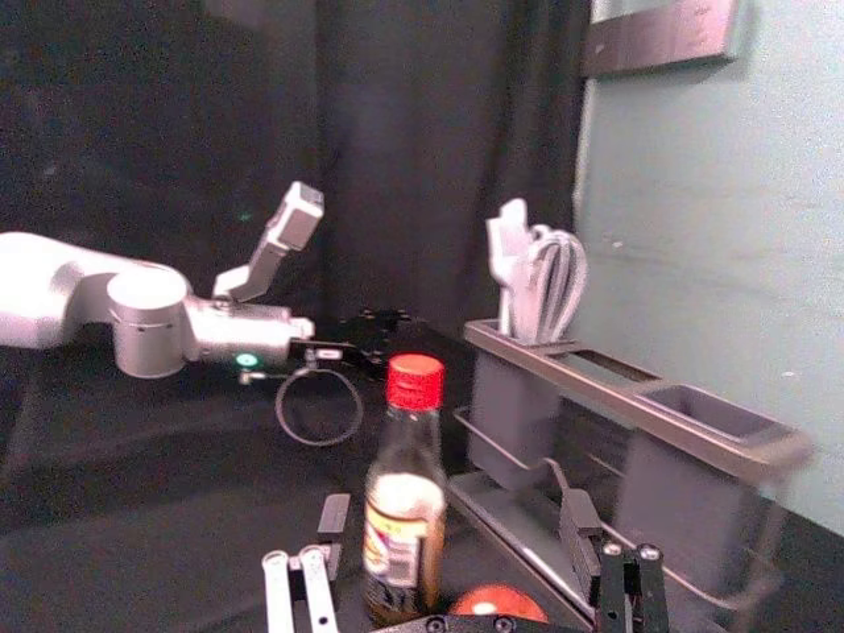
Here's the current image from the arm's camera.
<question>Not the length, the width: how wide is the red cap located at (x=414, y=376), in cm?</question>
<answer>The red cap located at (x=414, y=376): about 3.0 cm.</answer>
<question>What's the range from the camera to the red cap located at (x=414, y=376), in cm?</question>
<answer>27.7 cm from the camera.</answer>
